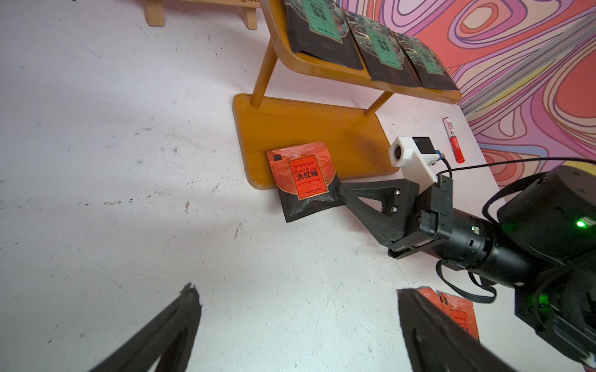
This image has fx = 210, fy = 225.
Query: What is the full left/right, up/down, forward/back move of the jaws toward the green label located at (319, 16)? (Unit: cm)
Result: The TCP reaches the green label located at (319, 16) after a tool-frame translation of 1.8 cm right, 12.7 cm up and 15.5 cm forward.
